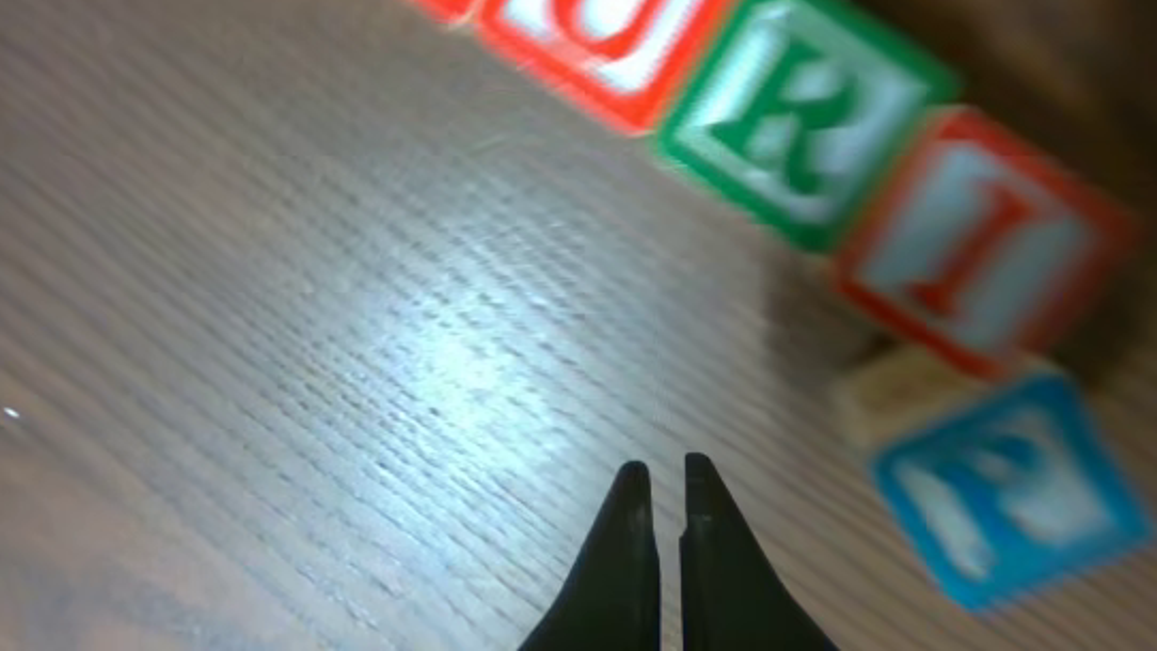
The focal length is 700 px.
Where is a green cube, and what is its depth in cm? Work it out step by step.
Location: (812, 92)
Endpoints: (741, 206), (868, 16)
Apparent span = √((868 - 741)² + (206 - 16)²) = 229 px
Physical span ≈ 2.9 cm
Depth = focal length × physical span / apparent span = 700 × 2.9 / 229 = 8.9 cm
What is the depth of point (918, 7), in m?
0.116
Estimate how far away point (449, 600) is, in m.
0.154
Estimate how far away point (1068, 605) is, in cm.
13.3
